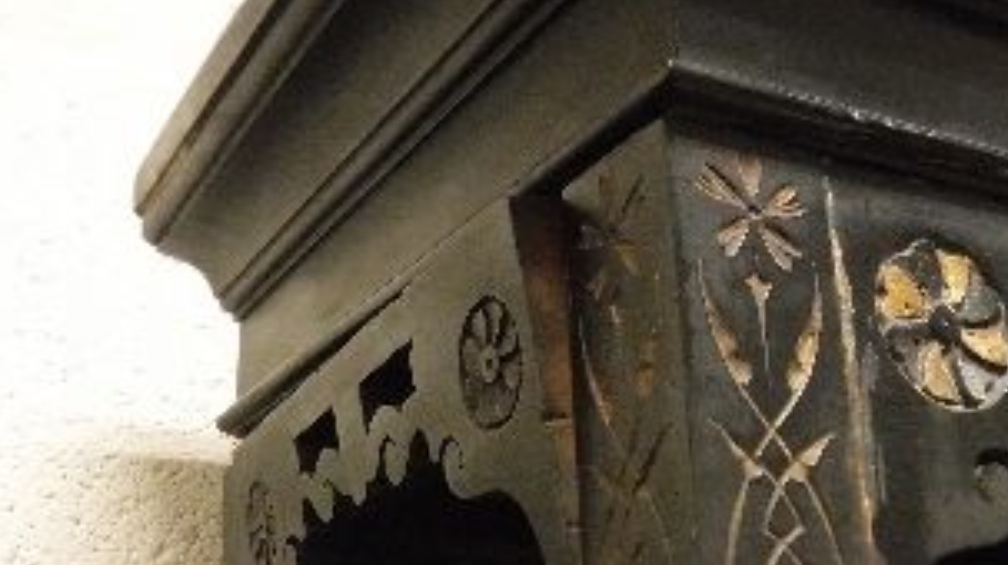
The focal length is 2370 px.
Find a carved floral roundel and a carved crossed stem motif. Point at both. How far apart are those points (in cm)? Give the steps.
Carved floral roundel: pixel (946, 327), depth: about 68.0 cm
Carved crossed stem motif: pixel (760, 397), depth: about 63.7 cm
Gap across the image: about 6.1 cm
Depth gap = 68.0 - 63.7 = 4.3 cm
Total distance = sqrt(gap across the image^2 + depth gap^2) = sqrt(6.1^2 + 4.3^2) = 7.5 cm
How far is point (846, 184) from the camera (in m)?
0.679
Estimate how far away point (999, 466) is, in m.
0.676
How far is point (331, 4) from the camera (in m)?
0.799
